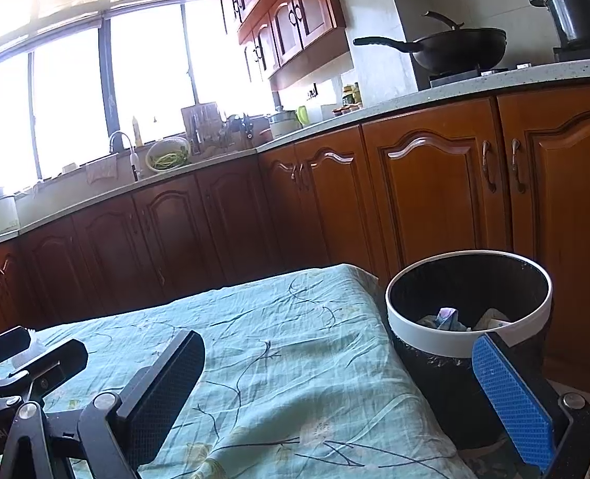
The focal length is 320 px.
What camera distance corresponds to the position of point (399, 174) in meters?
0.843

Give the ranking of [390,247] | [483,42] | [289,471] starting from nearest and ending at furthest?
[289,471] → [483,42] → [390,247]

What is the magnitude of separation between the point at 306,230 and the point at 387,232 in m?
0.562

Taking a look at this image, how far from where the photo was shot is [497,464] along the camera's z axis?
28.4cm

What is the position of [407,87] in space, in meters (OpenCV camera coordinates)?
(0.404, -0.570, 1.048)

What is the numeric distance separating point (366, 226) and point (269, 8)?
5.019 ft

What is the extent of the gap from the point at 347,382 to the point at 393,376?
4.4cm

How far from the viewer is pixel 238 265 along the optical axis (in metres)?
1.758

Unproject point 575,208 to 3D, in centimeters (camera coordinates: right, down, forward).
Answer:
(52.4, -5.9, 43.4)

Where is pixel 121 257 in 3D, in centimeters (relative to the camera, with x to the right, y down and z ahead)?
(-89.4, 8.8, 147.6)

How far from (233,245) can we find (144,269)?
503 mm

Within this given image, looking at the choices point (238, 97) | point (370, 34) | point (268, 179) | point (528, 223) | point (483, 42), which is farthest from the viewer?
point (238, 97)

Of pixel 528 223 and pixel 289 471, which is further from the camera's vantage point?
pixel 528 223

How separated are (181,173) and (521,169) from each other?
1487 millimetres

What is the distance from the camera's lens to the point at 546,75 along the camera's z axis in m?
0.372

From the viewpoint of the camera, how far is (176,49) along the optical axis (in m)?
2.062

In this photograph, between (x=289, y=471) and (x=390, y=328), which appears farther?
(x=390, y=328)

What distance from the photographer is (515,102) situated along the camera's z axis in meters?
0.477

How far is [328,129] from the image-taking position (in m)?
1.074

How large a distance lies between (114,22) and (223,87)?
1.122m

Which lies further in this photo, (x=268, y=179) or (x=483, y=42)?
(x=268, y=179)

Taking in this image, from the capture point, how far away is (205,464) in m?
0.203

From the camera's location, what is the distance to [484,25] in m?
0.869
